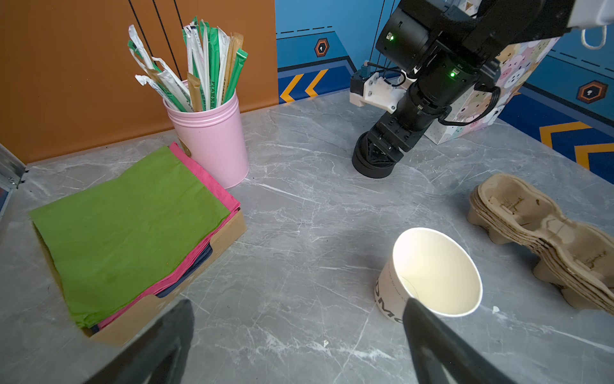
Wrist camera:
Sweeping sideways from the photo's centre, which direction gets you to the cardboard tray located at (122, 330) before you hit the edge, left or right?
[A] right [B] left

[B]

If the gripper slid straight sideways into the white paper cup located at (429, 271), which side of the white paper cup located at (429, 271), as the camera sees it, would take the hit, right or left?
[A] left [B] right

[A]

